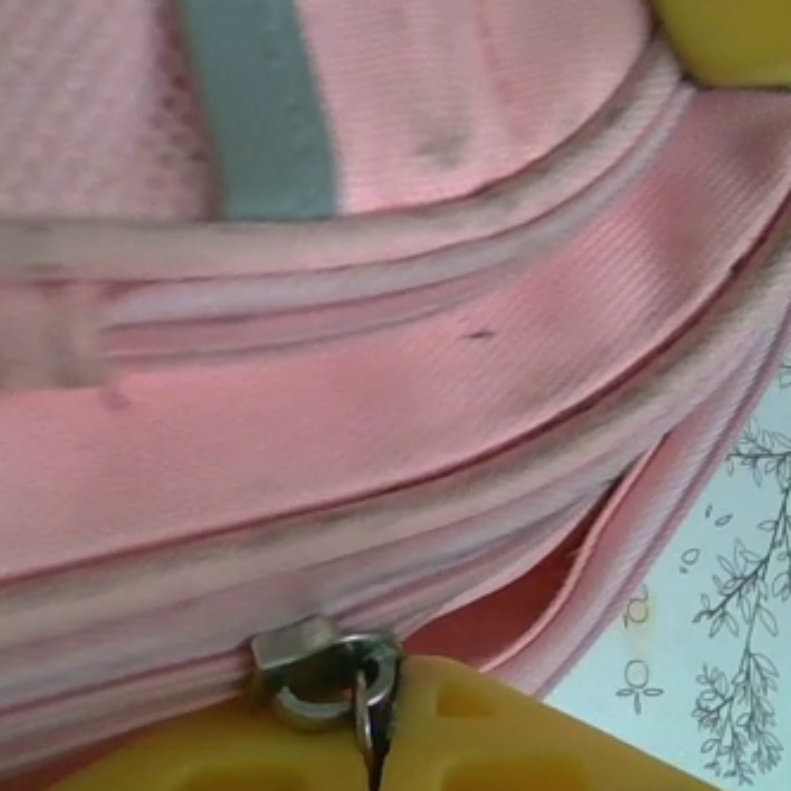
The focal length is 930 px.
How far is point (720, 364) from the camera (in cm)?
8.7
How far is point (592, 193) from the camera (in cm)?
8.0
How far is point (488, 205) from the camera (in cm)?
7.4
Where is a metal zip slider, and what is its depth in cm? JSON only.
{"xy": [319, 675], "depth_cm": 8.0}
